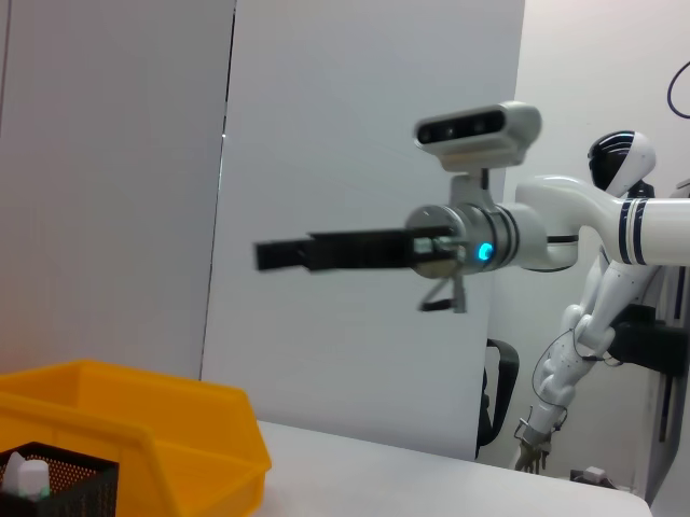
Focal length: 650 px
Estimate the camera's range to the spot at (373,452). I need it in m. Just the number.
0.819
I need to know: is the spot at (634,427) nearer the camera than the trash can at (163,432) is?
No
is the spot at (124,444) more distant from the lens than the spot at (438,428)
No
